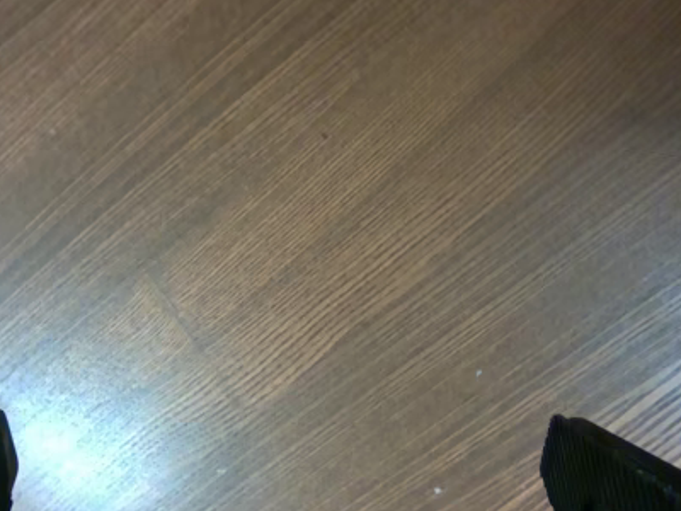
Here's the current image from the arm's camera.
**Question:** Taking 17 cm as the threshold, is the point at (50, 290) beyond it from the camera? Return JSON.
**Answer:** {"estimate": true}

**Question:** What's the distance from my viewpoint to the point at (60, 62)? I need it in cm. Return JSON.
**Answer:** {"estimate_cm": 31.9}

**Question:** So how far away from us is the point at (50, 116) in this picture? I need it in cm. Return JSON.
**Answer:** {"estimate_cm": 32.0}

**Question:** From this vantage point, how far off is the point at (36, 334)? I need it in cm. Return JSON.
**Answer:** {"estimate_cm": 32.3}

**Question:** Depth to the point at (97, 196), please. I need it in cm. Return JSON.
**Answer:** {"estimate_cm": 31.8}

